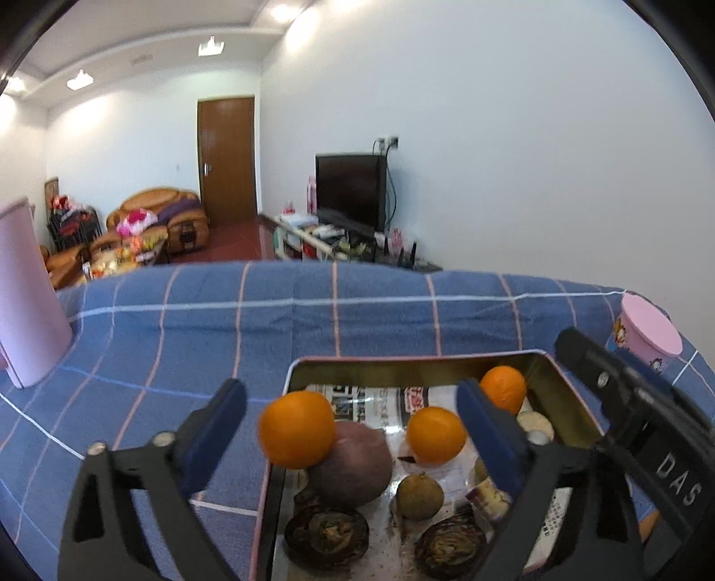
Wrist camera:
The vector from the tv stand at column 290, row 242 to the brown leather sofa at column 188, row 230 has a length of 57.6 inches.
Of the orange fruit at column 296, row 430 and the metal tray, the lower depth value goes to the orange fruit.
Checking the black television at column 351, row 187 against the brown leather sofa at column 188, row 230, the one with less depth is the black television.
